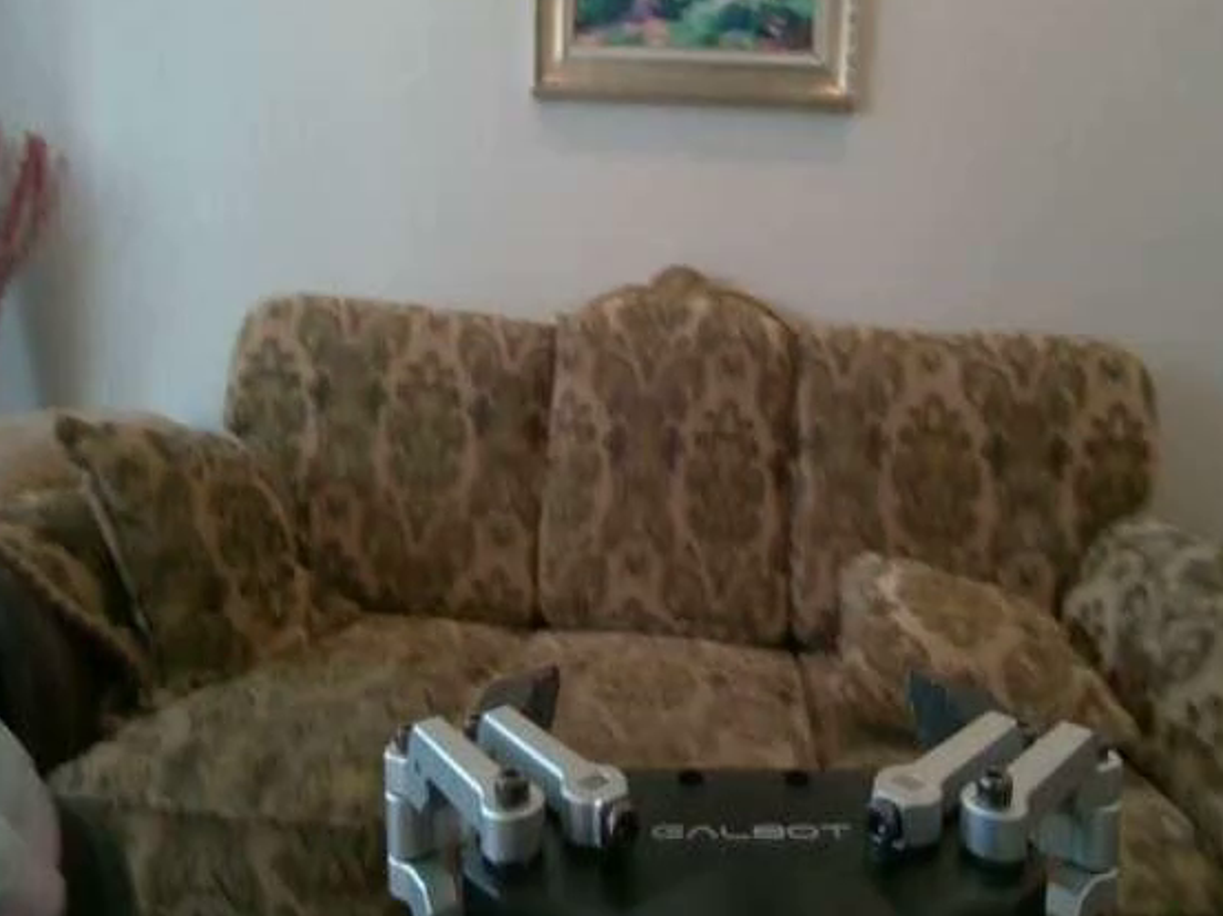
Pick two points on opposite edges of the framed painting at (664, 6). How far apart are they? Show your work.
Actual size ≈ 79.4 cm
Opposite edges: (539, 5), (857, 9)
Size in the image = √((857 - 539)² + (9 - 5)²) = 318 px
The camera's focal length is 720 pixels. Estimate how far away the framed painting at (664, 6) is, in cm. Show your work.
Distance = focal length · actual size / size in the image = 720 · 79.4 / 318 = 179.8 cm
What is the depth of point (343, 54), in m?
1.88
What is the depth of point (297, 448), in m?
1.60
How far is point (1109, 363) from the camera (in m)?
1.50
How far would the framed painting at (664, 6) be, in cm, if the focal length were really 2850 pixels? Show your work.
Distance = focal length · actual size / size in the image = 2850 · 79.4 / 318 = 711.6 cm
